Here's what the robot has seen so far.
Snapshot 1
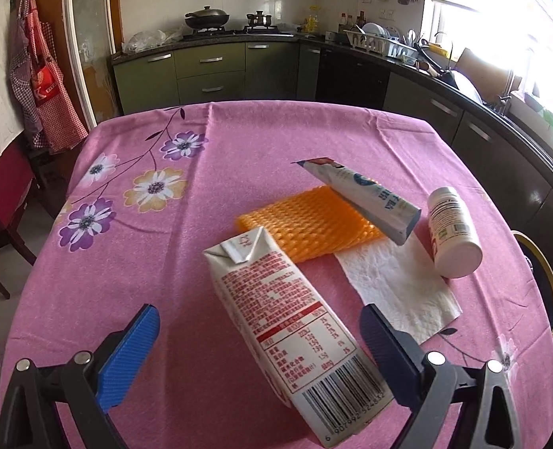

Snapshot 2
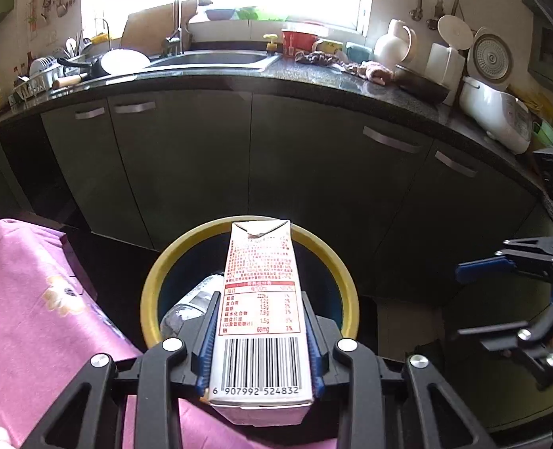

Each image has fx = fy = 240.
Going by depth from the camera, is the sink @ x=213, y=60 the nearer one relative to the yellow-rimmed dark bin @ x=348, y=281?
no
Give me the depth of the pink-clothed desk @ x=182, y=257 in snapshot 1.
0.177 m
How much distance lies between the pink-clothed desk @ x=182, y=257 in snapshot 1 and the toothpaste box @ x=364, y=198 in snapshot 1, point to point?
0.145 m
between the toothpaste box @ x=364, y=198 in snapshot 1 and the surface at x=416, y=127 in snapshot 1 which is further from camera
the surface at x=416, y=127 in snapshot 1
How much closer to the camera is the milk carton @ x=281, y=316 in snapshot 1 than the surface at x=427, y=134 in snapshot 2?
0.332 m
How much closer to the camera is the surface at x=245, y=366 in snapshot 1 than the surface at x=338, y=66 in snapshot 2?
0.491 m
